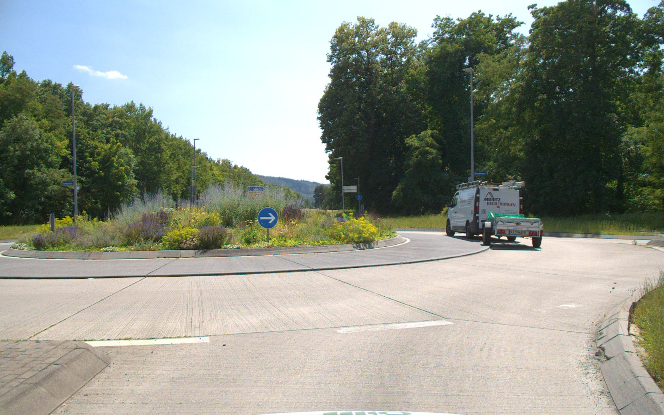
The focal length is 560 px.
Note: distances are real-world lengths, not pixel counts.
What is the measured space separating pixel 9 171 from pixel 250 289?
4737 centimetres

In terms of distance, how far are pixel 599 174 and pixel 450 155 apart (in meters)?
24.7

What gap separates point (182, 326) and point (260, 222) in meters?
9.12

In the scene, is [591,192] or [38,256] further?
[591,192]

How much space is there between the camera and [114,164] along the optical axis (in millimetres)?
60736

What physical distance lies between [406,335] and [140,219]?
13.4m

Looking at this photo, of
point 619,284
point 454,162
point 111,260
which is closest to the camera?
point 619,284

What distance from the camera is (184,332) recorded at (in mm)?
6708

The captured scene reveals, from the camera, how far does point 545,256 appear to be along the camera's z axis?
1515cm

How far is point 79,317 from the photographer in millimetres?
7512

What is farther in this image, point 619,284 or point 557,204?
point 557,204

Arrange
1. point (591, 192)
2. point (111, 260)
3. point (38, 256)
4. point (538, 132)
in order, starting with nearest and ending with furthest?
point (111, 260) → point (38, 256) → point (591, 192) → point (538, 132)

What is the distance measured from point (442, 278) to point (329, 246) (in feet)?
17.5

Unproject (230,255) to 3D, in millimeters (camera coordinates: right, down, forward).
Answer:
(-2753, 1262, 14417)

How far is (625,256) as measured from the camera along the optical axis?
15020 mm

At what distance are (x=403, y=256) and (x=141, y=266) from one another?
6343mm

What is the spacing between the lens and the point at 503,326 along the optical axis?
6809mm

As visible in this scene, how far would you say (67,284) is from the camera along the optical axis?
10.7m

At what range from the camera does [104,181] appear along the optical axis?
200 ft

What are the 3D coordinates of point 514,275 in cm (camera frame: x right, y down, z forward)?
(355, 136, 1122)

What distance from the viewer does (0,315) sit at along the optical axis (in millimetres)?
7717

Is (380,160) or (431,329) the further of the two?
(380,160)

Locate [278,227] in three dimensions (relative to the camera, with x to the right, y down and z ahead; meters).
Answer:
(-1.90, 0.72, 18.10)
